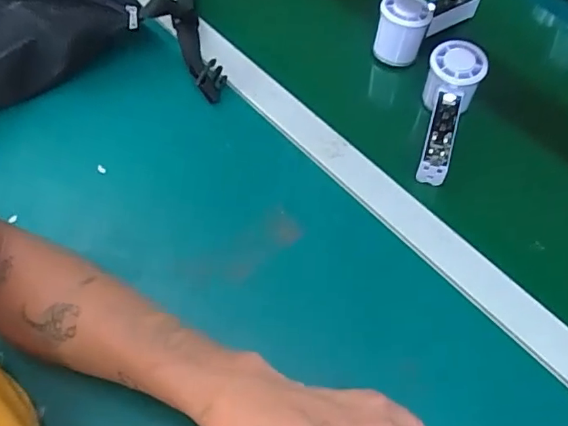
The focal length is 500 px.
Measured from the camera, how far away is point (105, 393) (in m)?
0.39

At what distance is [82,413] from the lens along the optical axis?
1.249ft

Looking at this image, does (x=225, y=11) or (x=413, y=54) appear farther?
(x=225, y=11)

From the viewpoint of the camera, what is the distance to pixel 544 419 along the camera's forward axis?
0.38 m

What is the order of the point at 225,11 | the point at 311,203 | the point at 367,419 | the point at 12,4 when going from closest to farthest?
1. the point at 367,419
2. the point at 311,203
3. the point at 12,4
4. the point at 225,11

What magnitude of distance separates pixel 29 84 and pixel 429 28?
44.4cm

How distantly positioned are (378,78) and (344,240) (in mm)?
269

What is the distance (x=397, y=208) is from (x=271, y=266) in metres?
0.13

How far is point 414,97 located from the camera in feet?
2.09

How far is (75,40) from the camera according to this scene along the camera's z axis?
558 millimetres

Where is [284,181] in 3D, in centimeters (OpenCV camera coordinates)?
(0.1, -3.1, 49.2)

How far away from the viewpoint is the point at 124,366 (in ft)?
1.04

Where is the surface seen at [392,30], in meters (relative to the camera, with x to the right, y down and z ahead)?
(0.124, -0.205, 0.574)

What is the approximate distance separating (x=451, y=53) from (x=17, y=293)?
1.485 feet

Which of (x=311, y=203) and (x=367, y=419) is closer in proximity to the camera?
(x=367, y=419)

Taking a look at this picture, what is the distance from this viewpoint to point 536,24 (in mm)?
774

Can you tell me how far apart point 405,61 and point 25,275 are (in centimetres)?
45.0

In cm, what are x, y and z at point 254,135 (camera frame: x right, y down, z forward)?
(-3.0, -8.1, 53.8)

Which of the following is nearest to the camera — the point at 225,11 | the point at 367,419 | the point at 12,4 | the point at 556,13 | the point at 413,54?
the point at 367,419

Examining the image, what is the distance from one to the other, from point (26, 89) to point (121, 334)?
36.0 centimetres

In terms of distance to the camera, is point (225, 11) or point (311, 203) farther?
point (225, 11)

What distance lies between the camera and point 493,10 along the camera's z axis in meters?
0.83

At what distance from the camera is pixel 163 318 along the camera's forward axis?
1.091 feet
